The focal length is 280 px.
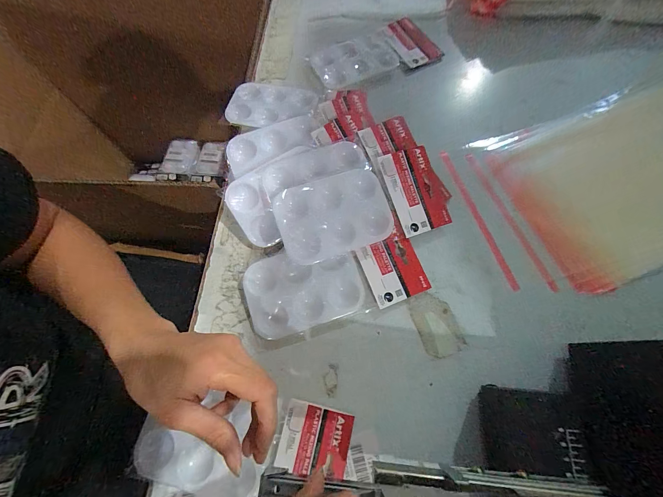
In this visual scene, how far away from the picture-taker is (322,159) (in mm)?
332

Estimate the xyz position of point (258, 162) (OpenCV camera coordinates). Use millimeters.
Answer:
(-90, -106, 344)

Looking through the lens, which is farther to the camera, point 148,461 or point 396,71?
point 396,71

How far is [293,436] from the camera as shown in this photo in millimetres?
264

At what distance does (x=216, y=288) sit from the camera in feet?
1.081

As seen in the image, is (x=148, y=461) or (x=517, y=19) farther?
(x=517, y=19)

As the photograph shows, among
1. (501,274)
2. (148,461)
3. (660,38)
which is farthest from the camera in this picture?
(660,38)

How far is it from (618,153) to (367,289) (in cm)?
37.8

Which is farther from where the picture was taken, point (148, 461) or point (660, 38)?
point (660, 38)

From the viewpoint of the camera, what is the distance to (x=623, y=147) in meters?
0.366

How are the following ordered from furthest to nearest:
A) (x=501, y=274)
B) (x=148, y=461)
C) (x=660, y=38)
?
(x=660, y=38) → (x=501, y=274) → (x=148, y=461)

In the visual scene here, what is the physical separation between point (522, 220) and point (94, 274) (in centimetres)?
46.3

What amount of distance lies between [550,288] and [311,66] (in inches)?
18.10

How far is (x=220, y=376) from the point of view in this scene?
0.615 ft

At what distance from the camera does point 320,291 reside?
1.001 ft

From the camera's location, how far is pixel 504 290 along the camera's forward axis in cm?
31.2

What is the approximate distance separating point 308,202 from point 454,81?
31.5 centimetres

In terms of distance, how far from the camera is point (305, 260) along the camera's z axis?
0.306m

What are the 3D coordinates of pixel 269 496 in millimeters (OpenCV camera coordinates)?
(-42, 166, 188)

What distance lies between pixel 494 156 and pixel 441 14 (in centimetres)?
28.2

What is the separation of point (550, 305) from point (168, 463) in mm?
413

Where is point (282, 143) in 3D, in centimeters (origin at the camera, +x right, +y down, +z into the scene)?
(-6.2, -13.2, 35.2)

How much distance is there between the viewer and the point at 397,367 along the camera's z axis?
0.292 metres
